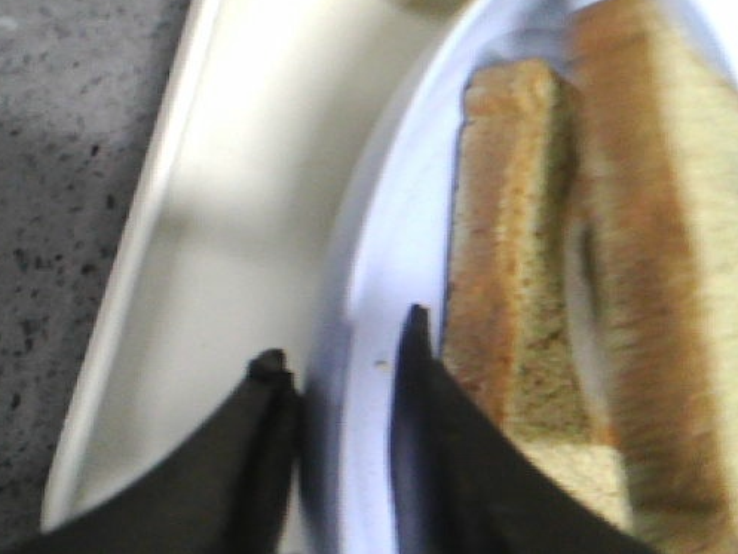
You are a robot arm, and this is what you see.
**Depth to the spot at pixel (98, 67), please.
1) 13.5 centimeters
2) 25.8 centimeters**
1) 13.5 centimeters

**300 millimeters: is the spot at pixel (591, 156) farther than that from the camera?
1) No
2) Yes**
1) No

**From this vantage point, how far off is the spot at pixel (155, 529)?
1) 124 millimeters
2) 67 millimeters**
2) 67 millimeters

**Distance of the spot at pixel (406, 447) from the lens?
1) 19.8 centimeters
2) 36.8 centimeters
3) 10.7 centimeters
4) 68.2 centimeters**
3) 10.7 centimeters

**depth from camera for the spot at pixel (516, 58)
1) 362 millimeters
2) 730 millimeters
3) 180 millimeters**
3) 180 millimeters

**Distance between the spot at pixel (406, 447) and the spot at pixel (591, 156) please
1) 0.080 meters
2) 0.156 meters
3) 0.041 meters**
1) 0.080 meters

